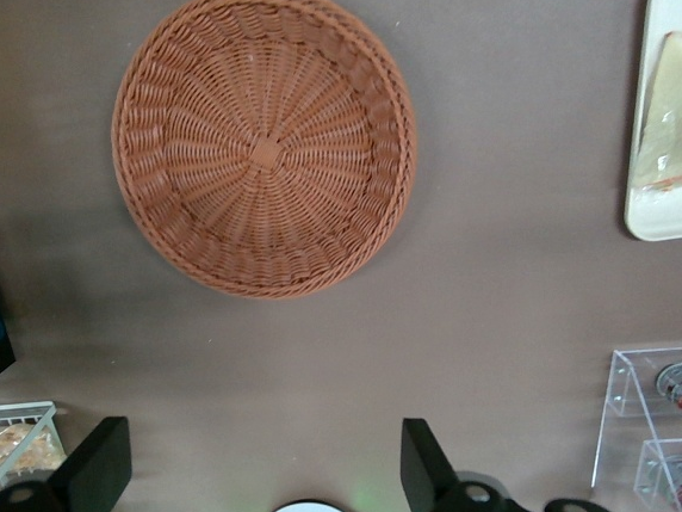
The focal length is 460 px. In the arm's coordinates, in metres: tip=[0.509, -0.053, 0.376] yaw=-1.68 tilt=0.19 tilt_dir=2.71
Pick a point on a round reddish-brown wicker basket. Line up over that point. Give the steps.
Round reddish-brown wicker basket: at (265, 141)
Going straight down, the gripper lands at: (310, 212)
Offset right in the picture ≈ -0.045 m
Offset up in the picture ≈ 0.075 m
Picture right, in the arm's axes = (cos(yaw), sin(yaw)) = (cos(-1.68), sin(-1.68)) = (-0.109, -0.994)
Picture up, in the arm's axes = (-sin(yaw), cos(yaw)) = (0.994, -0.109)
Move = offset right × picture right + offset up × picture up = -0.045 × (-0.109, -0.994) + 0.075 × (0.994, -0.109) = (0.079, 0.037) m
Goal = tip + move = (0.509, -0.053) + (0.079, 0.037) = (0.588, -0.016) m
Distance to move = √(0.079² + 0.037²) = 0.087 m
Lined up already (within 0.02 m)? 0.087 ≥ 0.02, so no
